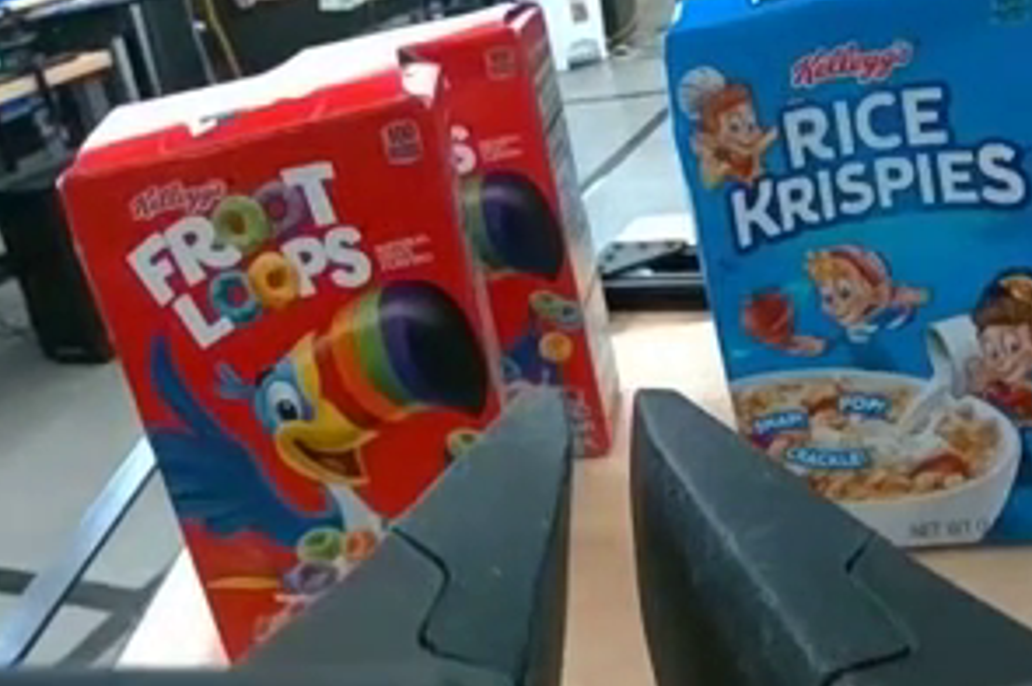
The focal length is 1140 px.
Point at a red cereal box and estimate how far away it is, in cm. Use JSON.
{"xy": [271, 243], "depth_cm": 21.6}
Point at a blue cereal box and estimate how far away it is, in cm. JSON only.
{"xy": [876, 78], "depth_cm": 21.2}
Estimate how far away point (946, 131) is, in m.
0.21
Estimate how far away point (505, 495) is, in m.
0.08
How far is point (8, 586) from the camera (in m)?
2.22
